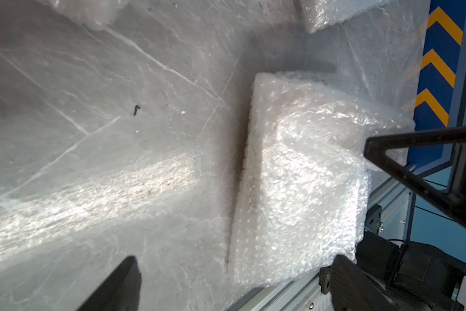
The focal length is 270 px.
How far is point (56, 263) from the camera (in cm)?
16.0
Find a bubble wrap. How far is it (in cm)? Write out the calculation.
Position in the image: (305, 188)
Edges: (308, 271), (336, 87)
Apparent span = √((336 - 308)² + (271 - 87)²) = 186 px
True span ≈ 16.9 cm
Distance from the camera = focal length · true span / apparent span = 270 · 16.9 / 186 = 24.5 cm
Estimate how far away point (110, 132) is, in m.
0.167
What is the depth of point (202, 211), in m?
0.229
